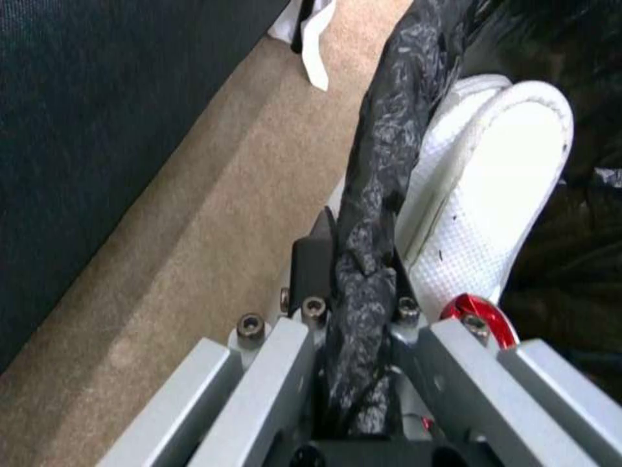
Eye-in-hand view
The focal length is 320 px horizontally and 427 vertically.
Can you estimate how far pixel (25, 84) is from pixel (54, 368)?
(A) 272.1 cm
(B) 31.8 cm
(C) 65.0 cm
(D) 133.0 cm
(B) 31.8 cm
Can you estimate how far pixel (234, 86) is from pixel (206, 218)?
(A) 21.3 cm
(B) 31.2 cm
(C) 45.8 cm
(A) 21.3 cm
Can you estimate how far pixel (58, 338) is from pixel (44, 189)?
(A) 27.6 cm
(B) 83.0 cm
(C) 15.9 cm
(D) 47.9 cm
(A) 27.6 cm
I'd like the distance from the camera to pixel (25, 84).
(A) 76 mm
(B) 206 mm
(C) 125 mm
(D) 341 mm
(C) 125 mm
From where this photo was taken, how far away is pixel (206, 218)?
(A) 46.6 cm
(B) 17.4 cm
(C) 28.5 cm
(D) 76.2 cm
(A) 46.6 cm
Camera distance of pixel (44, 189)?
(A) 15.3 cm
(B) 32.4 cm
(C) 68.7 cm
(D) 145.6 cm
(A) 15.3 cm
